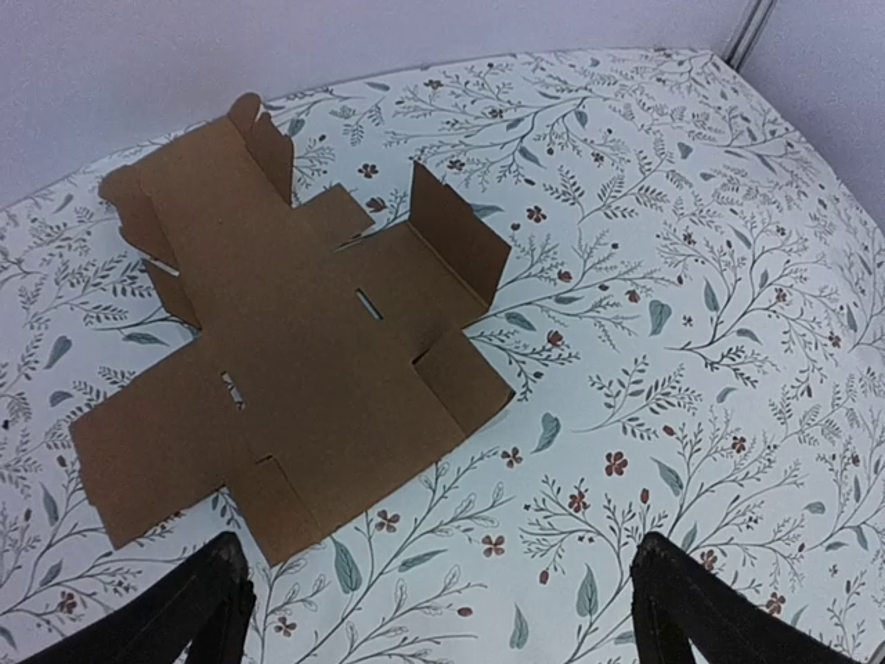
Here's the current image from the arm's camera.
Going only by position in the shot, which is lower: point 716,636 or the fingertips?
point 716,636
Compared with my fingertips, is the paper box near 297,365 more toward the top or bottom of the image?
top
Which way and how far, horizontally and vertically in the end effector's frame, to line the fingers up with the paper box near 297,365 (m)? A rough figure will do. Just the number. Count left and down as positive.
(0.09, 0.06)
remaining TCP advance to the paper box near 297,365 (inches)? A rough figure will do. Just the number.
7
